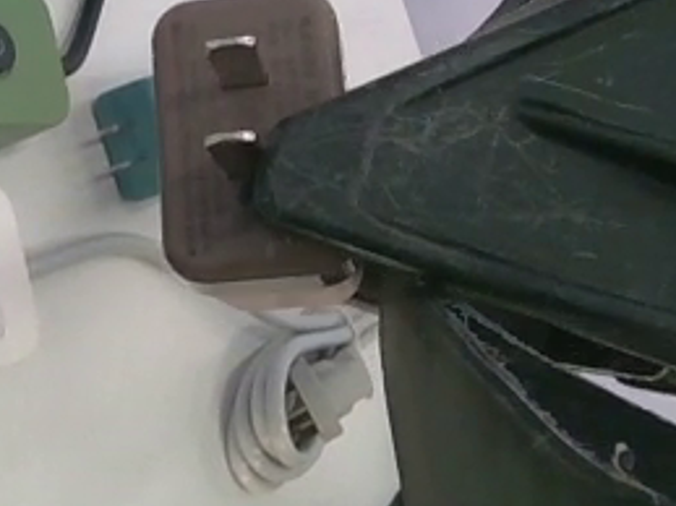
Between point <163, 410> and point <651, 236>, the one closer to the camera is point <651, 236>.
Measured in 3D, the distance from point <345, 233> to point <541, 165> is 3 cm.
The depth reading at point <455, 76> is 13 cm.
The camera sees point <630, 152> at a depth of 14 cm.
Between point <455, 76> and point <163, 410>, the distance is 25 cm.
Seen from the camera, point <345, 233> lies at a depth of 13 cm.
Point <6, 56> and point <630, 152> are 19 cm apart.
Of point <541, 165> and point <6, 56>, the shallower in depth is point <541, 165>.
